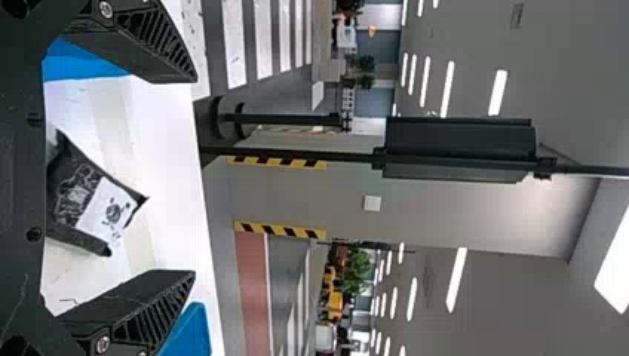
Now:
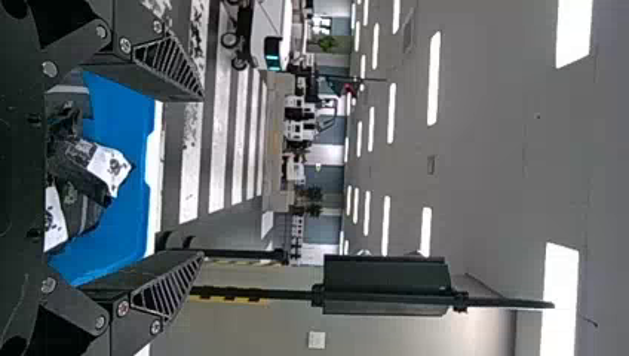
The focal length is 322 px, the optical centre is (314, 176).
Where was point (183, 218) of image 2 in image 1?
[232, 83]
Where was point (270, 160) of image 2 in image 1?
[319, 24]
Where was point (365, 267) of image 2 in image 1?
[436, 129]
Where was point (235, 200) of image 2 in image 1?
[284, 67]
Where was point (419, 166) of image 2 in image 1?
[499, 19]
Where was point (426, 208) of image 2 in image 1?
[501, 71]
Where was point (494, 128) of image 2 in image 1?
out of view
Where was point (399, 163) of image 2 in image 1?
[472, 19]
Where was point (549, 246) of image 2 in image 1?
out of view
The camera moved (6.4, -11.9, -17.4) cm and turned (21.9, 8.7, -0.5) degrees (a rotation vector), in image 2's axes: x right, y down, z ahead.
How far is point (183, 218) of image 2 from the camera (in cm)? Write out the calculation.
Match in image 1: (232, 83)
Lens distortion: small
Corrected for the turn = (232, 83) rotated by (-21.9, -8.7, 0.5) degrees = (181, 206)
Parallax in y = 206 - 218 = -12 px
Pixels from centre = 206 - 176 = 30 px
Depth = (focal length * move down - pixels from centre * move ahead) / parallax = (322 * (-11.9) - 30 * (-17.4)) / (-12) = (-3831.8 - (-522)) / (-12) = -3309.8 / (-12) = 275.8 cm
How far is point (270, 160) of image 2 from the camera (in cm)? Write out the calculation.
Match in image 1: (319, 24)
Lens distortion: small
Corrected for the turn = (319, 24) rotated by (-21.9, -8.7, 0.5) degrees = (272, 156)
Parallax in y = 156 - 160 = -4 px, too small to triangulate
Depth by eye ~ 745.3 cm
